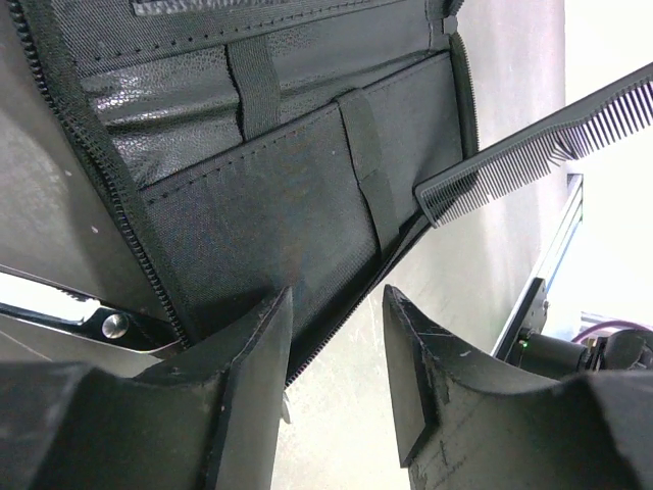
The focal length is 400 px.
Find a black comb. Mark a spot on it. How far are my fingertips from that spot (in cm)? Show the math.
Where the fingertips would meet: at (334, 297), depth ~ 14.9 cm
Black comb: at (617, 109), depth ~ 19.3 cm
Forward = object depth - fingertip depth = 19.3 - 14.9 = 4.4 cm
Right of the fingertips ~ 13.9 cm
Down from the fingertips ~ -8.6 cm
Total distance = sqrt(forward**2 + right**2 + down**2) = sqrt(4.4**2 + 13.9**2 + (-8.6)**2) = 16.9 cm
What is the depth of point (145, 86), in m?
0.113
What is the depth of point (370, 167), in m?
0.191
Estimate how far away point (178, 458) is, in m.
0.056
